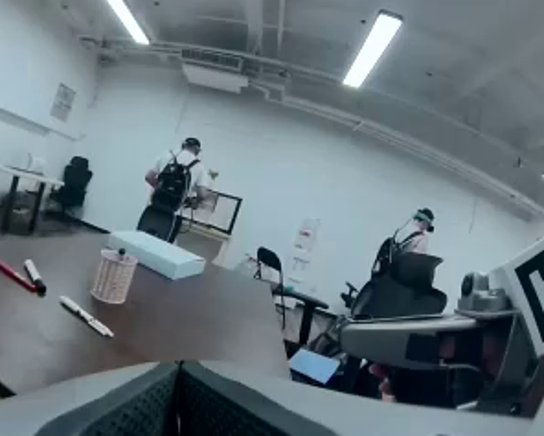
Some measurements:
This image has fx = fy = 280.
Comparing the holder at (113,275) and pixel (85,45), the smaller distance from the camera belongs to the holder at (113,275).
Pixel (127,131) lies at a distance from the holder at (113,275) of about 459 cm.
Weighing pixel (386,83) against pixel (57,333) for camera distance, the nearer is pixel (57,333).
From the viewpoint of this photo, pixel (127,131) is 423 cm away.
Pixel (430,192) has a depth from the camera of 441 cm.
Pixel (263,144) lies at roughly 433 cm from the camera.
